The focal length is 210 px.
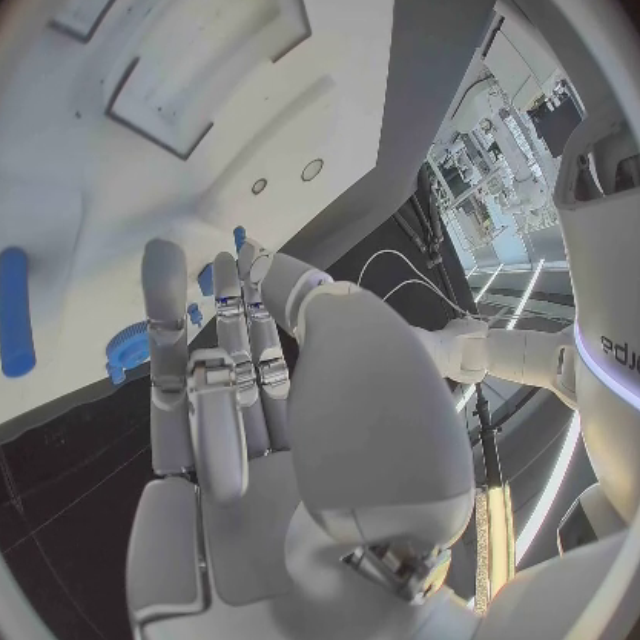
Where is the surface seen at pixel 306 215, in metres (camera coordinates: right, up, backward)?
(-0.016, 0.103, -0.243)

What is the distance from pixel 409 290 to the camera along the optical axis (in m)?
0.661

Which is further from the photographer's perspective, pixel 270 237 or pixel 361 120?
pixel 270 237

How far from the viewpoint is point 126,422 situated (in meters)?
0.516

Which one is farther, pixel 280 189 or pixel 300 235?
pixel 300 235

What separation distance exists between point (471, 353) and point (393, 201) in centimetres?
34.9

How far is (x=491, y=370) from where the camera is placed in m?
0.369

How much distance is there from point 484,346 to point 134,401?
1111mm

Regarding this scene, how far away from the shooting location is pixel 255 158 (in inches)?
4.52

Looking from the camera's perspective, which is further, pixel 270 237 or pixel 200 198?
pixel 270 237

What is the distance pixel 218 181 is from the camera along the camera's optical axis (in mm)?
111

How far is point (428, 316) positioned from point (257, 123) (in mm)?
702

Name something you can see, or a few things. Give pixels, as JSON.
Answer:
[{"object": "blue pin", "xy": [16, 312]}]

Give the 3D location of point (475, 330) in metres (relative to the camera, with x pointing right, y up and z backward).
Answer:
(0.348, -0.017, -0.392)

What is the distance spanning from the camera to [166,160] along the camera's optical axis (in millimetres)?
75

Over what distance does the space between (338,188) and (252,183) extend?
0.134 m

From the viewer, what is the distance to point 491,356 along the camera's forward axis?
1.197 feet

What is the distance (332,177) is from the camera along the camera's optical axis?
0.202m
